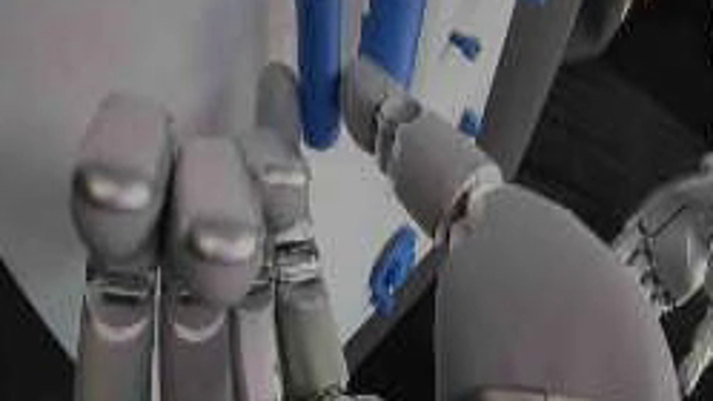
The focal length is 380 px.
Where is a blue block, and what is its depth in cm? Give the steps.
Position in the image: (393, 18)
Edge pixels: (365, 17), (422, 28)
Size in the image = √((422 − 365)² + (28 − 17)²) = 58 px
Actual size ≈ 2.4 cm
Depth = focal length × actual size / size in the image = 380 × 2.4 / 58 = 15.7 cm
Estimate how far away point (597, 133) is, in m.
1.828
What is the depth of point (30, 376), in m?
0.119
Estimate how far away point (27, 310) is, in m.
0.109
